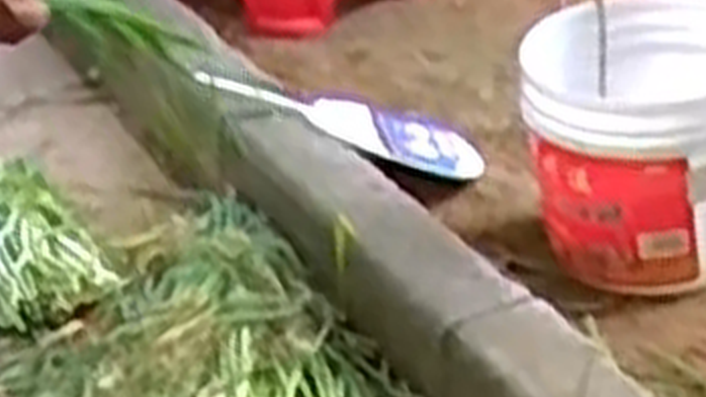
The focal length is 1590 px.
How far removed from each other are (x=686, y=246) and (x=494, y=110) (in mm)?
372

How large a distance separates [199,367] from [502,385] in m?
0.258

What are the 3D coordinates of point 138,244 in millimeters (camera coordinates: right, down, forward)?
(-207, 44, 1540)

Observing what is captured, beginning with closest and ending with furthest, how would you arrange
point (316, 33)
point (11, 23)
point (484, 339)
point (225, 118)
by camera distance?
point (11, 23) < point (484, 339) < point (225, 118) < point (316, 33)

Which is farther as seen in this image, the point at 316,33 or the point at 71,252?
the point at 316,33

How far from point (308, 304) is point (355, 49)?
0.659 m

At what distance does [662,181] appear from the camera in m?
1.385

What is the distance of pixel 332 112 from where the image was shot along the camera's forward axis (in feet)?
5.375

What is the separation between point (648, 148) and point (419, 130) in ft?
1.297

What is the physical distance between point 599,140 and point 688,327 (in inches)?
7.36

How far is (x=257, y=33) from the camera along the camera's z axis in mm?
2009

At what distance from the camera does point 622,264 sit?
1434 millimetres

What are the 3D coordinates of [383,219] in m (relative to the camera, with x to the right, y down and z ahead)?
(0.027, 0.019, 1.438)

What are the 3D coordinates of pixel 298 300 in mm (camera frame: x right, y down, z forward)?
(-49, 91, 1421)

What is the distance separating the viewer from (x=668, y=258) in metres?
1.426

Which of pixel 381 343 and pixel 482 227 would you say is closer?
pixel 381 343

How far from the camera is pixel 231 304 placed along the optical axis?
4.526 ft

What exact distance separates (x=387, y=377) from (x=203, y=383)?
168mm

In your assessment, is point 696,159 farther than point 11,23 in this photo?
Yes

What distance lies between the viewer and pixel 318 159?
5.008 ft

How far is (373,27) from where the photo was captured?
6.673 ft

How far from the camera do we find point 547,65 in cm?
144.5

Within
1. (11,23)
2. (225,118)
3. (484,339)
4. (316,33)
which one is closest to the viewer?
(11,23)
